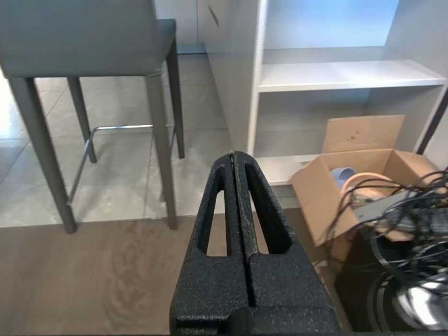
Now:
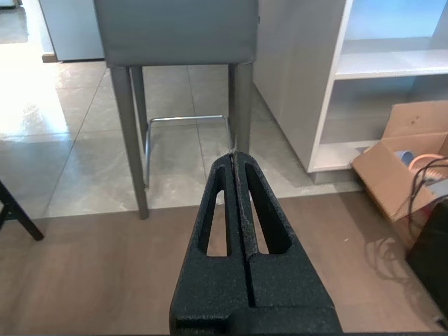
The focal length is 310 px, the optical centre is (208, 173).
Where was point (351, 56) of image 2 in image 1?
[284, 66]
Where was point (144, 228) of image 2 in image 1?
[69, 243]
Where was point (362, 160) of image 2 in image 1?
[299, 176]
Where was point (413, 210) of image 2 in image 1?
[335, 235]
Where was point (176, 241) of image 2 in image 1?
[98, 258]
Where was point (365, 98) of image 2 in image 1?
[319, 109]
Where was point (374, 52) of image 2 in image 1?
[313, 62]
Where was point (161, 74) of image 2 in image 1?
[131, 78]
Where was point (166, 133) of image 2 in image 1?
[119, 141]
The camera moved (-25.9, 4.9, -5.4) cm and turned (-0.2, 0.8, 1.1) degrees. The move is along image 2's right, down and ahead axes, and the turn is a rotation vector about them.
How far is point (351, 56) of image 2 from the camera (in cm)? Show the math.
Match in image 1: (284, 66)
Lens distortion: small
With the camera's turn undone = (284, 66) rotated by (0.2, -0.8, -1.1) degrees = (277, 64)
Disparity in x = 277 − 351 = -74 px
Pixels from centre = 277 − 208 = 69 px
Depth = (focal length × move right − pixels from centre × move ahead) / disparity = (310 × (-25.9) − 69 × (-5.4)) / (-74) = (-8029 − (-372.6)) / (-74) = -7656.4 / (-74) = 103.5 cm
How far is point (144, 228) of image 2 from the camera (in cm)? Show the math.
Match in image 1: (69, 243)
Lens distortion: small
With the camera's turn undone = (69, 243) rotated by (0.2, -0.8, -1.1) degrees = (65, 245)
Disparity in x = 65 − 144 = -79 px
Pixels from centre = 65 − 208 = -143 px
Depth = (focal length × move right − pixels from centre × move ahead) / disparity = (310 × (-25.9) − (-143) × (-5.4)) / (-79) = (-8029 − 772.2) / (-79) = -8801.2 / (-79) = 111.4 cm
